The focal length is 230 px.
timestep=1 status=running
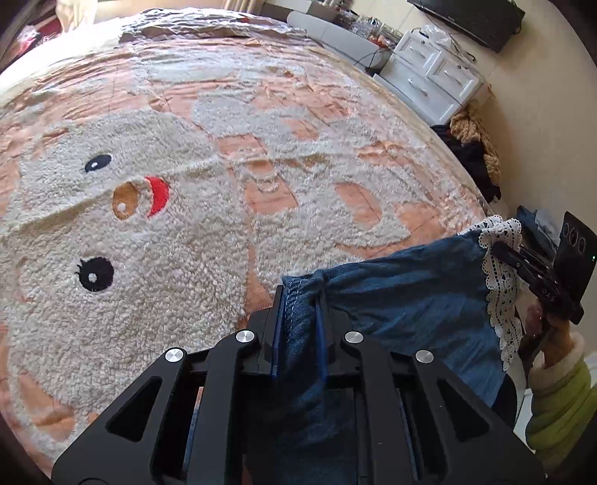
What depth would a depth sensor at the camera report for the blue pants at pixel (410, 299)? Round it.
It's roughly 16 cm from the lens.
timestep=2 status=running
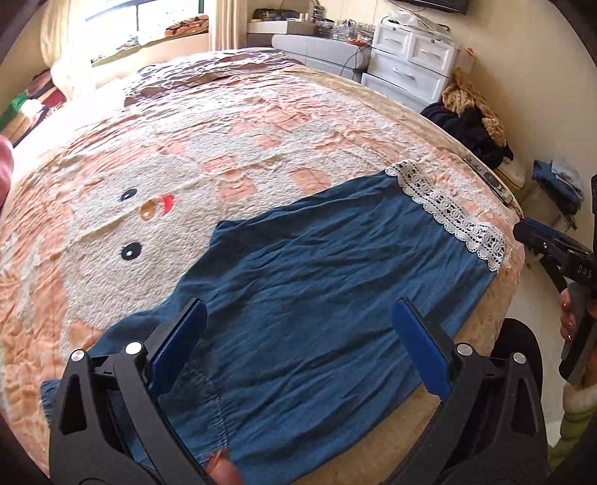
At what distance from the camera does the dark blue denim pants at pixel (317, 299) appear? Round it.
Estimated at 19 cm.
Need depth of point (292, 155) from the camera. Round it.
Roughly 33 cm from the viewpoint.
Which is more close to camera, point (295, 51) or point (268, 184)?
Pretty sure it's point (268, 184).
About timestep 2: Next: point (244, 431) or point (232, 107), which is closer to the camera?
Point (244, 431) is nearer.
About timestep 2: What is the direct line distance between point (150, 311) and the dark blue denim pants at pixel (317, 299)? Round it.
~14 cm
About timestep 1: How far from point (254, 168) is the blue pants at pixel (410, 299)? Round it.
17 cm
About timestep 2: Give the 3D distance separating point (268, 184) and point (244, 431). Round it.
They're about 27 cm apart.
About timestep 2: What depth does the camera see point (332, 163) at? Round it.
The depth is 33 cm.
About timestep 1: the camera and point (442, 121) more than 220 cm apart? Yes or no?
no
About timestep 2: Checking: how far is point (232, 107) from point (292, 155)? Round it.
Roughly 25 cm.
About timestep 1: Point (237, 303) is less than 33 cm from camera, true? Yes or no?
yes
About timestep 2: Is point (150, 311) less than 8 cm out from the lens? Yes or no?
no
